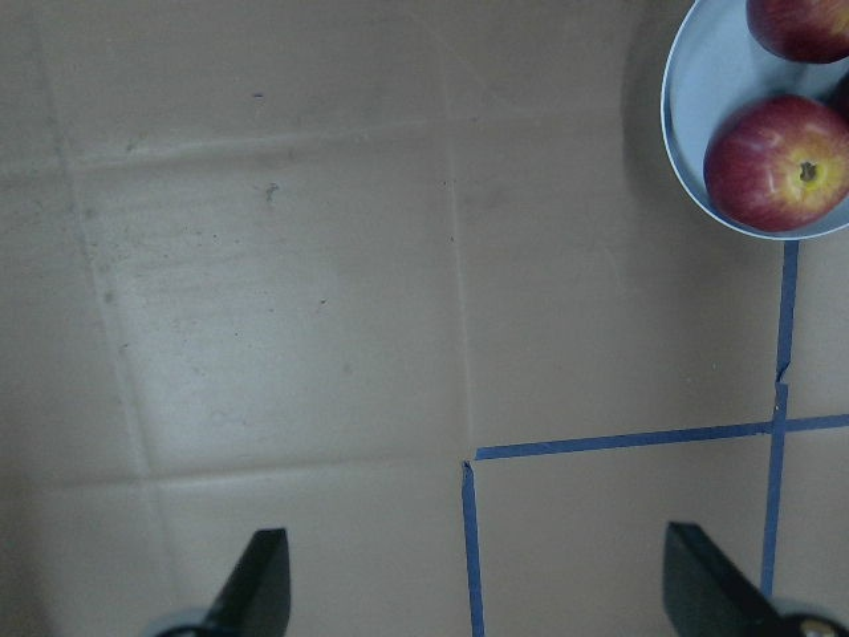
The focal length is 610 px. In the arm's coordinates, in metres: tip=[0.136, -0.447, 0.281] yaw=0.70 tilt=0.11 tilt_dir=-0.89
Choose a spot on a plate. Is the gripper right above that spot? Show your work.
Plate: at (718, 72)
Spot straight below the gripper: (445, 318)
Gap right in the image ≈ 0.176 m
Gap up in the image ≈ 0.161 m
Image right, in the arm's axes = (cos(yaw), sin(yaw)) = (cos(0.70), sin(0.70)) = (0.765, 0.644)
Image up, in the arm's axes = (-sin(yaw), cos(yaw)) = (-0.644, 0.765)
Move = gap right × image right + gap up × image up = 0.176 × (0.765, 0.644) + 0.161 × (-0.644, 0.765) = (0.031, 0.237) m
Goal = tip + move = (0.136, -0.447) + (0.031, 0.237) = (0.167, -0.210) m
Length of the move = √(0.031² + 0.237²) = 0.239 m
Lined up (within 0.02 m)? 0.239 ≥ 0.02, so no
